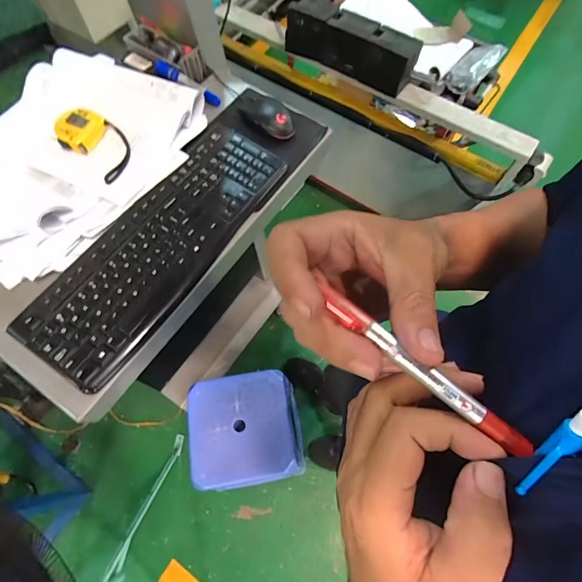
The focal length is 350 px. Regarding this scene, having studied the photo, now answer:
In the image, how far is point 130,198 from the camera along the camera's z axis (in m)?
0.537

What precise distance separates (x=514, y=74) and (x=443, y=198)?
4.314 ft

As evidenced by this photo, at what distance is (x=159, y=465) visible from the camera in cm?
137.7

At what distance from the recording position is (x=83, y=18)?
1.491 metres

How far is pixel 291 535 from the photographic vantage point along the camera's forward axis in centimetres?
126.9

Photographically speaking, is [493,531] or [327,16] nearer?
[493,531]

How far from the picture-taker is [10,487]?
131.2cm

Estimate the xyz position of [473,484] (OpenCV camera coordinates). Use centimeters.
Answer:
(8.2, 8.7, 15.9)

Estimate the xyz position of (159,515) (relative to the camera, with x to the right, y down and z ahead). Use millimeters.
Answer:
(-466, 798, 1260)

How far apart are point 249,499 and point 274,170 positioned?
122.6 centimetres

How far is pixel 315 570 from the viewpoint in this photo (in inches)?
48.20

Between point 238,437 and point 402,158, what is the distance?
113.0 centimetres

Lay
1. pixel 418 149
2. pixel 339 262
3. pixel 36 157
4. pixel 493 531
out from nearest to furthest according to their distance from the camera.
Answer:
pixel 493 531 → pixel 339 262 → pixel 36 157 → pixel 418 149

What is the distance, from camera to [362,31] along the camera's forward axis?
1.045 metres

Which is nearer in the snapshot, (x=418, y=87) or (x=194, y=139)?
(x=194, y=139)

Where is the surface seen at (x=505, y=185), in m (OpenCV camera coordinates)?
(0.676, -0.333, 1.116)

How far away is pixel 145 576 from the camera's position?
1.213 meters

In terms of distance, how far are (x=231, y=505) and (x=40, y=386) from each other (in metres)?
1.088

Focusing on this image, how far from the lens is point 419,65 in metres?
1.274

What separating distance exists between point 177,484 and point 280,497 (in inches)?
14.96

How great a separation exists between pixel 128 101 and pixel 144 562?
4.673ft

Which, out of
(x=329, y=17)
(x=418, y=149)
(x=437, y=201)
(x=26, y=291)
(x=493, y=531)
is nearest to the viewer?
(x=493, y=531)

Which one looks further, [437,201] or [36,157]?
[437,201]
